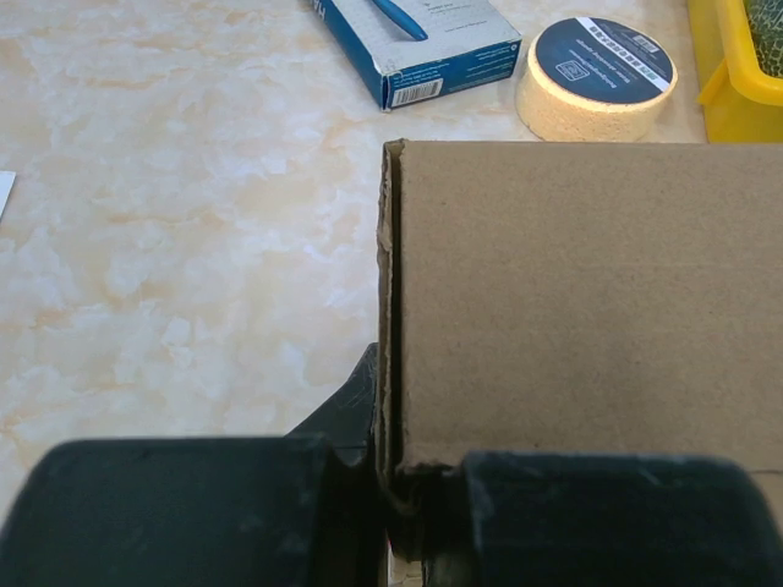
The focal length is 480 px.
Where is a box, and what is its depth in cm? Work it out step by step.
Position in the image: (471, 48)
Edge pixels: (346, 55), (518, 55)
Size in the image = 518 - 346 = 172 px
Real size ≈ 12.9 cm
Depth = focal length * real size / size in the image = 480 * 12.9 / 172 = 36.0 cm
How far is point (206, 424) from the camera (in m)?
0.236
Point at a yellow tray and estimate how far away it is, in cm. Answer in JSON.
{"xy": [740, 98], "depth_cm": 30.7}
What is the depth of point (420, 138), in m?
0.339
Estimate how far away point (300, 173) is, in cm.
31.9
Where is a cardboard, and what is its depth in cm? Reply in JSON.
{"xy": [582, 294], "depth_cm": 7.8}
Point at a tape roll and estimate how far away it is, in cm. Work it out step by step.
Position in the image: (600, 80)
Edge pixels: (528, 67), (666, 103)
Size in the image = sqrt((666 - 528)^2 + (103 - 67)^2) = 143 px
Real size ≈ 9.4 cm
Depth = focal length * real size / size in the image = 480 * 9.4 / 143 = 31.6 cm
